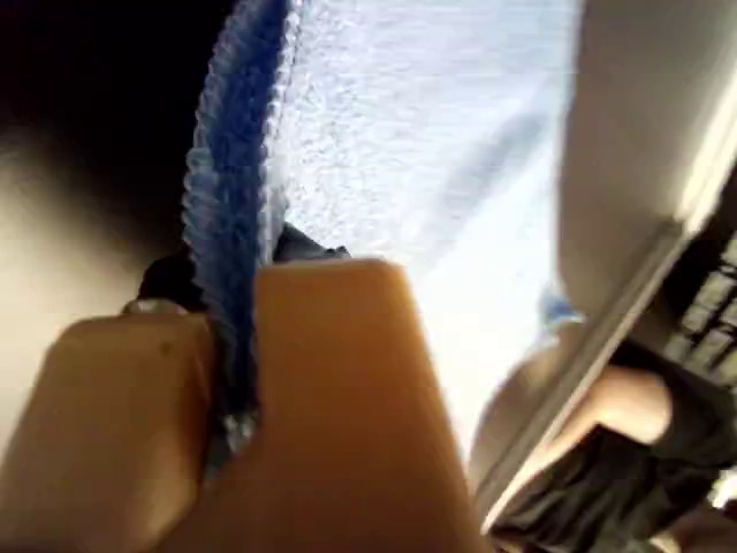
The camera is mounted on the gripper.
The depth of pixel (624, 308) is 66.1 cm.
